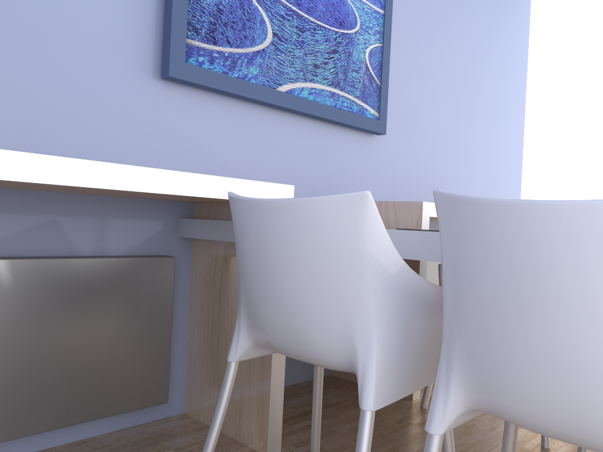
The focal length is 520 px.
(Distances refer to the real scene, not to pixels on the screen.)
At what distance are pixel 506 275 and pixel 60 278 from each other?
1.25 m

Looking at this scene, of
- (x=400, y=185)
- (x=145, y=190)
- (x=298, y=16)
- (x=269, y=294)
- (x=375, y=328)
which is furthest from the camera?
(x=400, y=185)

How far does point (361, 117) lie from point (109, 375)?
62.5 inches

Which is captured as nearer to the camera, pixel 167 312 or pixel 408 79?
pixel 167 312

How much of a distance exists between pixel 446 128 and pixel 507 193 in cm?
100

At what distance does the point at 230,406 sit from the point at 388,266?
3.15 feet

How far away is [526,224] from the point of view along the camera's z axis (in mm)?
734

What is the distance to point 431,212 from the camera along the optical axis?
2.25m

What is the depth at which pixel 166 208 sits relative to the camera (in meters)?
1.85

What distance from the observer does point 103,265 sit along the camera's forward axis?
1607 mm

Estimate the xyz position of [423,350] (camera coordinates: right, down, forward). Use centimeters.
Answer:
(27, 27, 114)

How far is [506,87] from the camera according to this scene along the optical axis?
150 inches

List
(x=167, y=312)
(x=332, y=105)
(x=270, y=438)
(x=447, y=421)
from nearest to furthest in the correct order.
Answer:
(x=447, y=421) < (x=270, y=438) < (x=167, y=312) < (x=332, y=105)

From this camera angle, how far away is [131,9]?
5.64ft

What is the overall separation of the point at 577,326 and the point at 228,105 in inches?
62.5

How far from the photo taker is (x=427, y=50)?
9.92 ft

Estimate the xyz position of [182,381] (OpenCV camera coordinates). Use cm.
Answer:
(-44, 57, 192)

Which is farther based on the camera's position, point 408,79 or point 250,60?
point 408,79

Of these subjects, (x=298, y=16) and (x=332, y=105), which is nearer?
(x=298, y=16)

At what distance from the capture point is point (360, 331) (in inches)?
40.9

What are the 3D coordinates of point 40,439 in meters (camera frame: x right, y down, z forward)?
(-0.78, 0.64, 1.57)

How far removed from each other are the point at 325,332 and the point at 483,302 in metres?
0.37

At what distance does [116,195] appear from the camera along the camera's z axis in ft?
5.14
